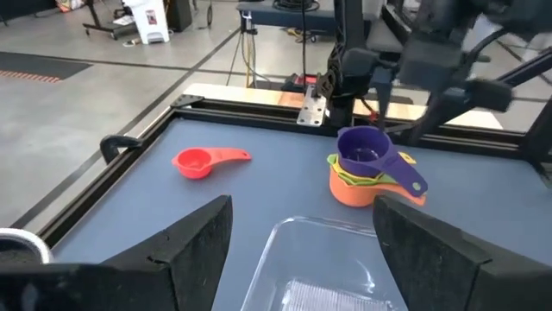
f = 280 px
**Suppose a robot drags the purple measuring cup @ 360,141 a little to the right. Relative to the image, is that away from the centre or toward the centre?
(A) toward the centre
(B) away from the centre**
B

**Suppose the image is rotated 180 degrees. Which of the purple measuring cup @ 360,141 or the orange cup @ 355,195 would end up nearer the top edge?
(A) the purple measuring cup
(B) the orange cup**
B

